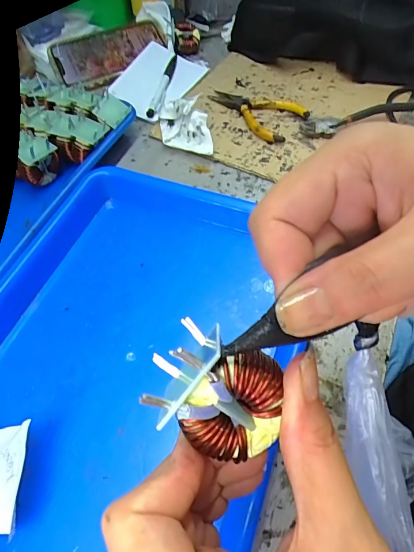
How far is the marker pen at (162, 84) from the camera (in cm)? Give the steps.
Opposite edges: (176, 54), (148, 119)
Actual span across the line of sight ~ 9.3 cm
Span in pixels = sqrt((176 - 148)**2 + (119 - 54)**2) = 71 px
Focal length ~ 350 px
Distance from the camera = focal length * actual span / span in pixels = 350 * 9.3 / 71 = 45.8 cm
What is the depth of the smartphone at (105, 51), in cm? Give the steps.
Opposite edges: (52, 70), (162, 41)
Actual span across the line of sight ~ 16.3 cm
Span in pixels = sqrt((162 - 52)**2 + (70 - 41)**2) = 114 px
Distance from the camera = focal length * actual span / span in pixels = 350 * 16.3 / 114 = 50.0 cm
